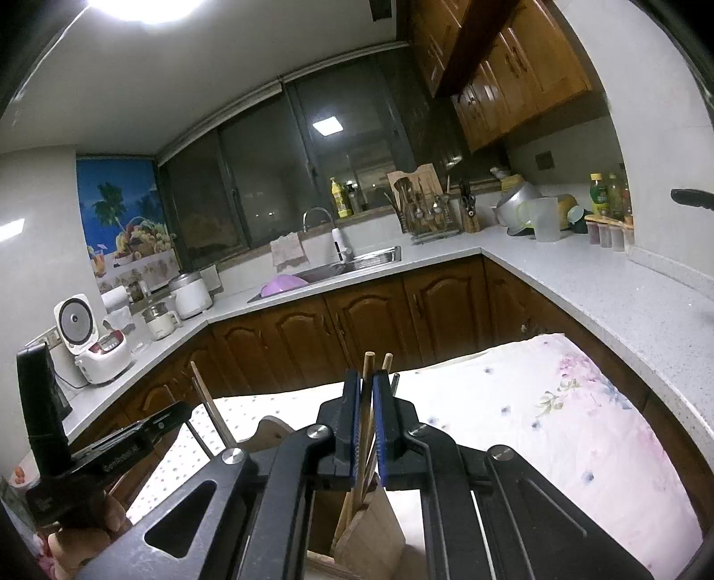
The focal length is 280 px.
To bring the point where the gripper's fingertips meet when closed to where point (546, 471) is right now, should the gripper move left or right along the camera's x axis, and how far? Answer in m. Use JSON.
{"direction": "right", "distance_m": 0.201}

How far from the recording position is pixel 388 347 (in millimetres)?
1254

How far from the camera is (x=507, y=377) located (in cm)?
37.5

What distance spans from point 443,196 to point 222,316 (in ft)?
4.311

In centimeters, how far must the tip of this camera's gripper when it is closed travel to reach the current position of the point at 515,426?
28.0

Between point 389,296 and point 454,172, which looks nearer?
point 389,296

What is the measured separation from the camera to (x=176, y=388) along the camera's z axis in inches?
40.02

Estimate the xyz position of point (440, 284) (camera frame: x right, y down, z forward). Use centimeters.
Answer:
(32.9, -9.2, 112.4)

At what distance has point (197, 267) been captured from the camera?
1.996 m

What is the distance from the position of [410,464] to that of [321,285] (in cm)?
116.3

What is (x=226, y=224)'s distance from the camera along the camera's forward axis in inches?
73.61

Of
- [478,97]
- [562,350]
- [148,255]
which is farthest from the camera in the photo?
[148,255]

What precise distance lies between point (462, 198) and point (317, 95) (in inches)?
49.71

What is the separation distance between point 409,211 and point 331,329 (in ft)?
2.392

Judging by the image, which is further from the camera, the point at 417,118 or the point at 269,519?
the point at 417,118

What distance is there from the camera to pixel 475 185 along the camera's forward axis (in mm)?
1467

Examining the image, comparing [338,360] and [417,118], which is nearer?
[338,360]

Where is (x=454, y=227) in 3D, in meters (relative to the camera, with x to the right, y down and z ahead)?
(0.511, -0.438, 1.425)

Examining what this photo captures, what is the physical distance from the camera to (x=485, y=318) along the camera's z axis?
114.6 cm

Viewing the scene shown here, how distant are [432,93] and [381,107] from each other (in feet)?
1.173

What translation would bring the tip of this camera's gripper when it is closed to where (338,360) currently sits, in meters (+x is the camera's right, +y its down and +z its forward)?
(-0.116, 0.222, 1.181)

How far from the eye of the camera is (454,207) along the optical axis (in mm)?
1416

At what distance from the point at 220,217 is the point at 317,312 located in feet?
4.299

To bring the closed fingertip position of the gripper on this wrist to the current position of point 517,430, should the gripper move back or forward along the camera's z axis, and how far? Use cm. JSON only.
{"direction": "forward", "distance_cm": 15.4}

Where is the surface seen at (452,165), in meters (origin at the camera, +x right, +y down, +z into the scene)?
(0.577, -0.900, 1.526)

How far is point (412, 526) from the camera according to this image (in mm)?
215

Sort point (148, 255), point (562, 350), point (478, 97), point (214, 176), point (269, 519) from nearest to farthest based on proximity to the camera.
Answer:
point (269, 519)
point (562, 350)
point (478, 97)
point (148, 255)
point (214, 176)
